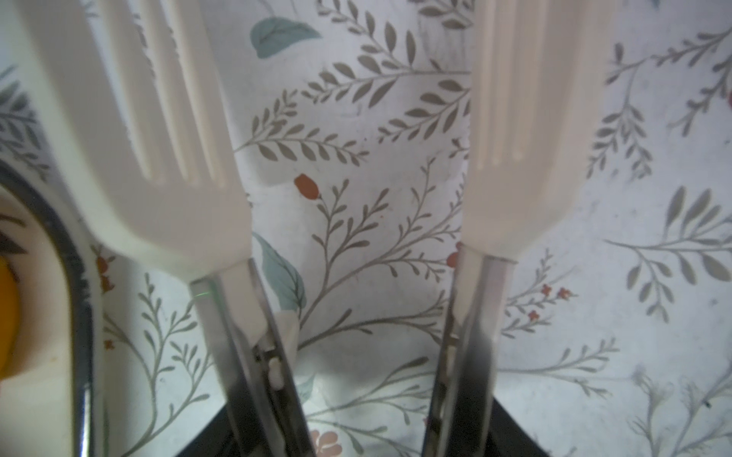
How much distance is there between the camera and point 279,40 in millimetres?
87

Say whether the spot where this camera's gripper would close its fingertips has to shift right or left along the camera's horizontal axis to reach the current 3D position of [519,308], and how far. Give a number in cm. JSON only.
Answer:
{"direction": "right", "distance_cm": 6.1}

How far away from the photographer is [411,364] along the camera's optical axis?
9.9 centimetres

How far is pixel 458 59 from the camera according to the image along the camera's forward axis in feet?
0.29

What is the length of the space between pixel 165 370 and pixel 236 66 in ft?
0.36

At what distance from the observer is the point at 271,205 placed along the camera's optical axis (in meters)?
0.09

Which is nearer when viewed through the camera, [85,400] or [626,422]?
[85,400]

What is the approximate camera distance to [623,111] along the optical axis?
90 mm

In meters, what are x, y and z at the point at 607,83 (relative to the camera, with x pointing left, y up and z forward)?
(-0.085, 0.046, 0.089)

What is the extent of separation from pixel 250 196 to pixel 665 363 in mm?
170

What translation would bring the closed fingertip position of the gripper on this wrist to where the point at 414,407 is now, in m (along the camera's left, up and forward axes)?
(-0.021, -0.018, 0.007)

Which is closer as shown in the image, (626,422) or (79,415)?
(79,415)

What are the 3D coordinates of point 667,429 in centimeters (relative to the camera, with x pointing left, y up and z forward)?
(-12.2, -7.8, 10.2)

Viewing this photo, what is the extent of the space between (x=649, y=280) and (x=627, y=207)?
0.03 metres

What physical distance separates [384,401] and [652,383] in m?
0.11

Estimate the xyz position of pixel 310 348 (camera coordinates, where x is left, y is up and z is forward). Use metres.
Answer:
(0.020, -0.045, 0.098)

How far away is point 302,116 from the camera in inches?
3.54

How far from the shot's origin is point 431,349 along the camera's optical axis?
9.9cm

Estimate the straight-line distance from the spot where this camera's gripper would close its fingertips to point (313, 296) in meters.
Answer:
0.03

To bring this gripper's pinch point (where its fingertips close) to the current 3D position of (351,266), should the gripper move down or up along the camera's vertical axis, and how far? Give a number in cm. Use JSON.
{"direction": "up", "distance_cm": 3.5}

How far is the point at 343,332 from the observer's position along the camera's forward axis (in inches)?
3.84

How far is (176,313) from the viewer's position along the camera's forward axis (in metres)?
0.10

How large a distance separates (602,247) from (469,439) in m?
0.08

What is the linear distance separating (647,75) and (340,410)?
16.1cm
